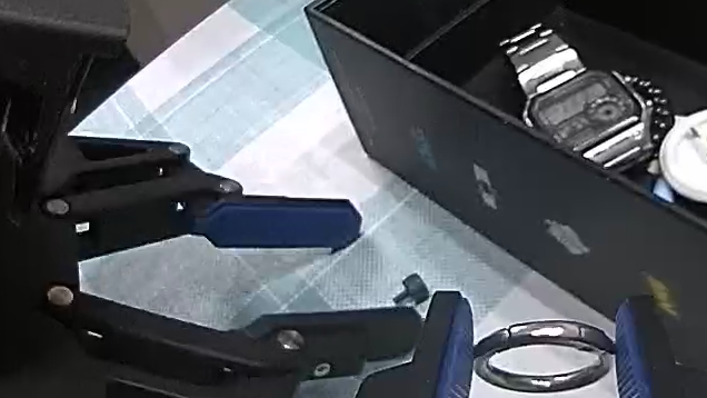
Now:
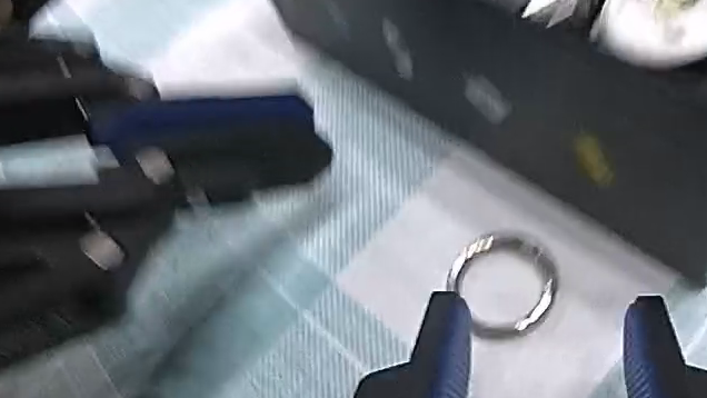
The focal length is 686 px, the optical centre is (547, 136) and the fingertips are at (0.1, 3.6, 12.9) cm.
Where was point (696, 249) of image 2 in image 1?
out of view
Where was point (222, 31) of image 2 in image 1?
[300, 144]
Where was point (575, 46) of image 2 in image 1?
[640, 188]
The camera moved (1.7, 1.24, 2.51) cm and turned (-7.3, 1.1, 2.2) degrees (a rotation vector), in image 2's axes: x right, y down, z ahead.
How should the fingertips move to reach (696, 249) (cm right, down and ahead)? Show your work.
Match in image 1: out of view, so can't triangulate
Depth by eye ≈ 14.9 cm
Right of the camera = (x − centre x) × depth / focal length = (696 − 547) × 14.9 / 686 = 3.2 cm
Down from the camera = (y − centre y) × depth / focal length = (249 − 136) × 14.9 / 686 = 2.5 cm
Offset = (right, down, depth) − fingertips = (3.2, 2.5, 14.9) − (0.1, 3.6, 12.9) = (3.1, -1.1, 2.0) cm
Between the fingers? no
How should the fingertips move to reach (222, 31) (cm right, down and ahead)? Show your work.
Match in image 1: (300, 144)
Lens distortion: too large to triangulate
Depth by eye ≈ 24.9 cm
Right of the camera ≈ -12.9 cm
Down from the camera ≈ -4.2 cm
Offset = (right, down, depth) − fingertips = (-12.9, -4.2, 24.9) − (0.1, 3.6, 12.9) = (-13.0, -7.8, 12.0) cm
Between the fingers? no
